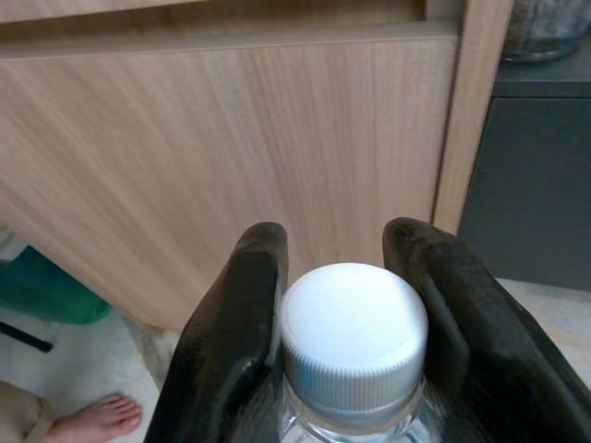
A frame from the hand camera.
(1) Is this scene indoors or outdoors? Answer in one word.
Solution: Indoors
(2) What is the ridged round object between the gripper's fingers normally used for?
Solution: Closing a bottle
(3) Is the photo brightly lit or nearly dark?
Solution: Brightly lit
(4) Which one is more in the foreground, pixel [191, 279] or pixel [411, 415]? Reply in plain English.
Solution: Pixel [411, 415] is the nearer one.
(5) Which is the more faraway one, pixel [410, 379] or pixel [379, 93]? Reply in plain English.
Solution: Pixel [379, 93] is further away.
